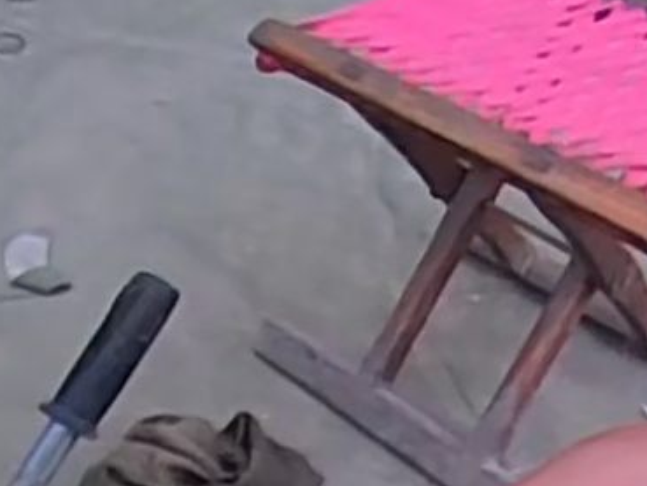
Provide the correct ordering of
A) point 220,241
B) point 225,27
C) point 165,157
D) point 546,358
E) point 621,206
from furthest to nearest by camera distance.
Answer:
point 225,27, point 165,157, point 220,241, point 546,358, point 621,206

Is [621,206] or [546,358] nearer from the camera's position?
[621,206]

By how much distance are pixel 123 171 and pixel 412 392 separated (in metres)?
0.401

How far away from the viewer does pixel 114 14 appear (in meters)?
1.500

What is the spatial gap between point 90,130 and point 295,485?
1.756 feet

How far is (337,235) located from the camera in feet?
3.893

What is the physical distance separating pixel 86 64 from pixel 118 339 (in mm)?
652

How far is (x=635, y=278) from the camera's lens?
0.905 metres

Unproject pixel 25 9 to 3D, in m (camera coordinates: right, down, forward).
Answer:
(-0.339, -0.266, 1.500)

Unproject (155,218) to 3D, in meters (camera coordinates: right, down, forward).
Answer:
(-0.150, -0.022, 1.164)

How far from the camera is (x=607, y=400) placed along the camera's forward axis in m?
1.011

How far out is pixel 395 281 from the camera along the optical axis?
3.701 ft

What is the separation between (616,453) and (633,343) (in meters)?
0.757

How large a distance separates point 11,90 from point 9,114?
0.170 feet

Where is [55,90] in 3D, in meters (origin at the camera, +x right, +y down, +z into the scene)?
(-0.278, -0.158, 1.361)

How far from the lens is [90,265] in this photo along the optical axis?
111.4 centimetres

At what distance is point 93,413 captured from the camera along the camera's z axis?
827mm

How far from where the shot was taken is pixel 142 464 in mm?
865

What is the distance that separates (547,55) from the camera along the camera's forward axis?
2.771 feet

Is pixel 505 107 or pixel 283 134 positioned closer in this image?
pixel 505 107

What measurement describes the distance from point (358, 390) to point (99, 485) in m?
0.217

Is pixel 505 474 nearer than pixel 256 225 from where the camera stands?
Yes

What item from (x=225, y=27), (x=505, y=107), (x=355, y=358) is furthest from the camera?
(x=225, y=27)
